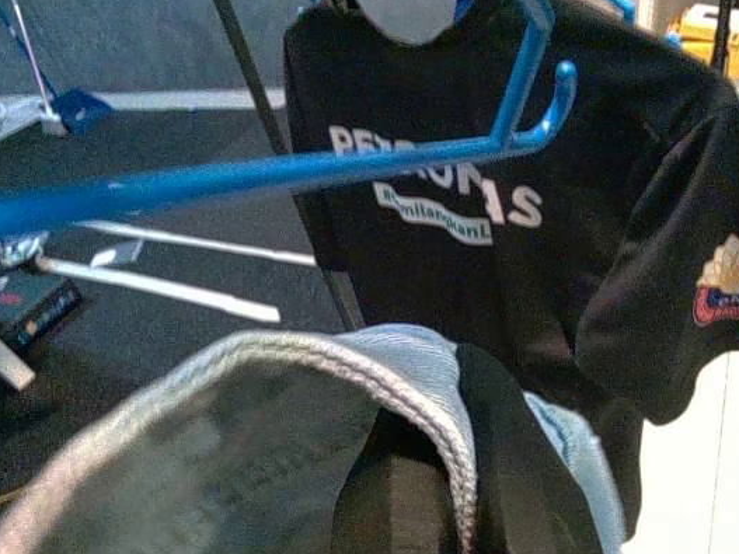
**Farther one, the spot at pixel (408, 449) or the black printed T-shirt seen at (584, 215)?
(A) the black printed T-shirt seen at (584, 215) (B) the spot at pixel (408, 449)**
A

